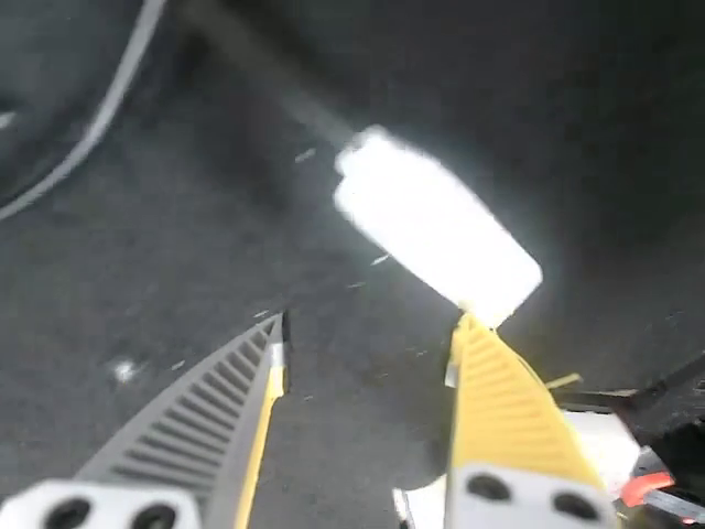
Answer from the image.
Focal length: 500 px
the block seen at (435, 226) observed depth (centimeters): 14.1
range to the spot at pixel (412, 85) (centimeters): 12.1
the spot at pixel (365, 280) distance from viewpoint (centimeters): 15.3
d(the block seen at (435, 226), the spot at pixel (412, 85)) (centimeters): 4.0
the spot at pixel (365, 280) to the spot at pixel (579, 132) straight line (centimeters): 7.2
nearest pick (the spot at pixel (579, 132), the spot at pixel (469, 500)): spot at pixel (469, 500)
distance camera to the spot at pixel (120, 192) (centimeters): 12.6
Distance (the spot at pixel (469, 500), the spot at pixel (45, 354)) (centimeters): 13.4
